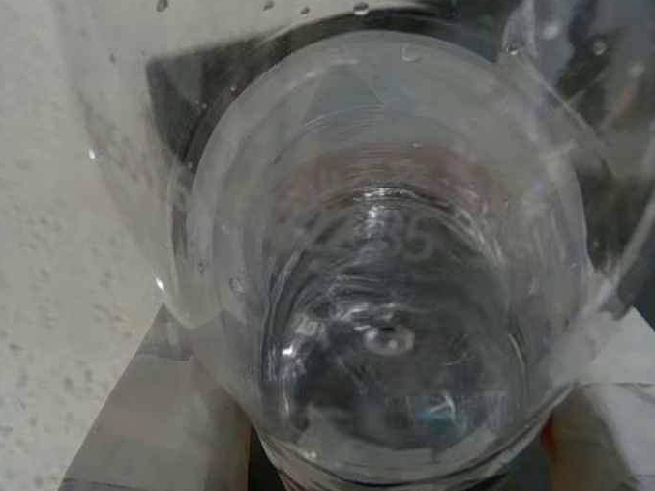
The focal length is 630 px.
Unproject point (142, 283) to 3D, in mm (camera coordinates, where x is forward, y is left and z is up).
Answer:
(260, 76, -16)

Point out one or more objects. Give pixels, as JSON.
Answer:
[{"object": "clear water bottle", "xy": [380, 288]}]

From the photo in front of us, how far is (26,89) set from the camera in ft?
1.039

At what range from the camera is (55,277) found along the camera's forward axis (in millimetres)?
264

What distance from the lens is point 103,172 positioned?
0.286 metres

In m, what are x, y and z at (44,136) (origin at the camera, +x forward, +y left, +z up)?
(0.301, 0.134, 0.052)

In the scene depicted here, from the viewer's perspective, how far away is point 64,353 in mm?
247

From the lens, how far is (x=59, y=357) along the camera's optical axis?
0.809 feet

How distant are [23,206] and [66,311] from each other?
60 millimetres

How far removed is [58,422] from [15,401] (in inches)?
0.80

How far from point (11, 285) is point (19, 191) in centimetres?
4.8

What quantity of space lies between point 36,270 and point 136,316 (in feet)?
0.170

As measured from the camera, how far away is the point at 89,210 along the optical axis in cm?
27.9

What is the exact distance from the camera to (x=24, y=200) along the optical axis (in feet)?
0.931

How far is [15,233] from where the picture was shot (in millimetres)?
276
